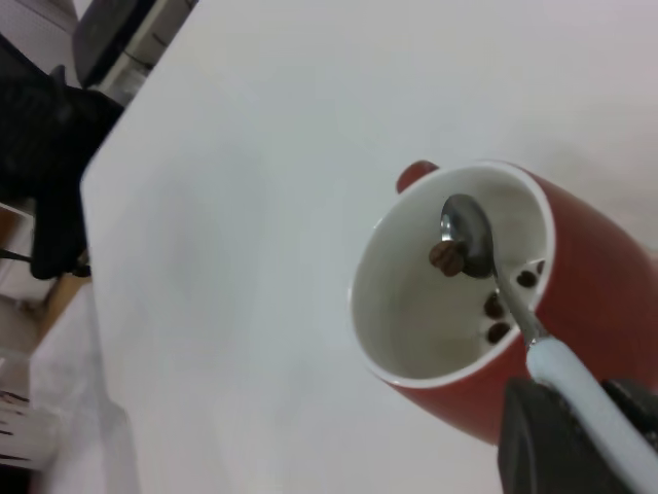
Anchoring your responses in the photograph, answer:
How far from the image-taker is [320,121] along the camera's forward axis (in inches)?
17.57

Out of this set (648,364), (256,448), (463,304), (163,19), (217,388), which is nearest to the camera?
(648,364)

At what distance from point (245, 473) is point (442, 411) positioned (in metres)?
0.206

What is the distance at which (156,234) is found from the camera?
58.0 cm

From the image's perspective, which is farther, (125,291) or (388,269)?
(125,291)

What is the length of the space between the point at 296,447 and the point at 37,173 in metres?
2.046

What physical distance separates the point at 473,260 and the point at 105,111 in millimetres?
2052

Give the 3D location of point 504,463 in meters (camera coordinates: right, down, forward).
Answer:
(0.036, 0.042, 0.125)

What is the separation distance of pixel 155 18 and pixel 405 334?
3.515ft

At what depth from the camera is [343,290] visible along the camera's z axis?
361 millimetres

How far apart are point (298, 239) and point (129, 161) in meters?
0.370

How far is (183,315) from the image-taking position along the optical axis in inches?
19.20

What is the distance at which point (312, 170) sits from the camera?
1.415ft

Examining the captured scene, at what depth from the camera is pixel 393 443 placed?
0.971ft

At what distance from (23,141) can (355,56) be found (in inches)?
74.57

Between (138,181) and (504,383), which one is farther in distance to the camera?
(138,181)

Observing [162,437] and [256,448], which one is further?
[162,437]

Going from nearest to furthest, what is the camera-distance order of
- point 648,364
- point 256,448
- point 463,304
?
point 648,364 → point 463,304 → point 256,448

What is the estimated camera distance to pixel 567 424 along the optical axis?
0.342 feet

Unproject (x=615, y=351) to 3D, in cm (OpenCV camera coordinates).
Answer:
(8.9, 3.0, 19.2)

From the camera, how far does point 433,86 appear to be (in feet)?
1.215

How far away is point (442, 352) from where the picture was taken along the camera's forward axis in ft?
0.774

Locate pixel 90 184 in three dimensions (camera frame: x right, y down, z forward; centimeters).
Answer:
(-28.6, -8.5, 77.7)
